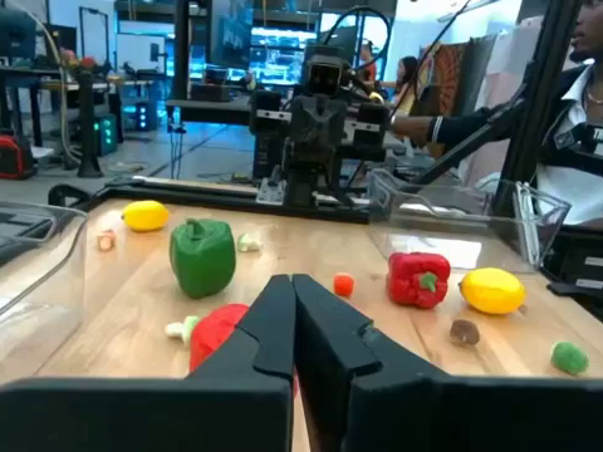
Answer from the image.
From the camera's view, which way would the green pepper seen at (x=202, y=242) have to be slid to move it away from the gripper, right or left? Answer: Left.
Which direction in the camera image, left or right, would you advise sending the gripper so it ends up nearer the green pepper seen at (x=202, y=242)? Answer: Left.
Viewing the camera frame correctly, on which side of the gripper is the red pepper seen at (x=417, y=269), left or right? Answer: Right.
